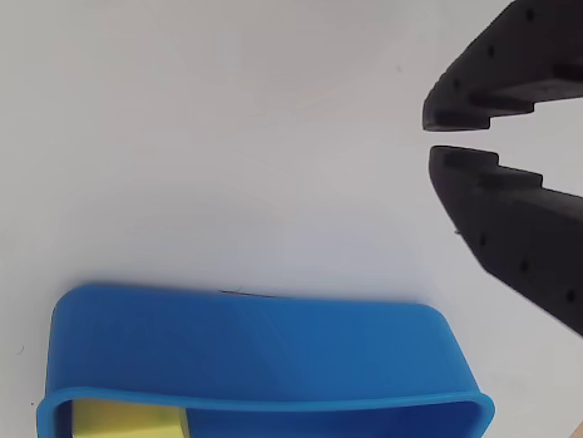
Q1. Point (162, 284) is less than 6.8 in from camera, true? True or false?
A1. false

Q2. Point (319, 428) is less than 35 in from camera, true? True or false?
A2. true

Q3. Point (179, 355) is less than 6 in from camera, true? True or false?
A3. false

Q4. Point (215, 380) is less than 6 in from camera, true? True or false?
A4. false

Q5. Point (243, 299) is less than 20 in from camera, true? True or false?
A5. true

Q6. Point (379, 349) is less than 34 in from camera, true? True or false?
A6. true

